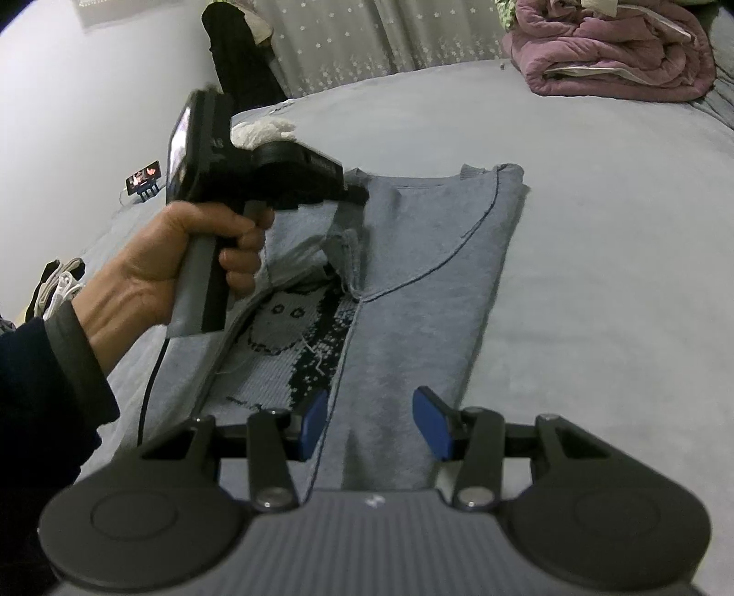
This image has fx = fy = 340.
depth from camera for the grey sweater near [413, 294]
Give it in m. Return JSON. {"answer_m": 0.272}
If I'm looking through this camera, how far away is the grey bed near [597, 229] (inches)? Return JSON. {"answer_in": 10.2}
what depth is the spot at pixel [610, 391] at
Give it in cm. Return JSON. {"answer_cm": 17.1}
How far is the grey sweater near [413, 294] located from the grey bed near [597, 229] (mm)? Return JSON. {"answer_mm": 184}
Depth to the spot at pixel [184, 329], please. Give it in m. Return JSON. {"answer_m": 0.219}
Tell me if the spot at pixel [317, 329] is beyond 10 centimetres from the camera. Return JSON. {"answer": true}
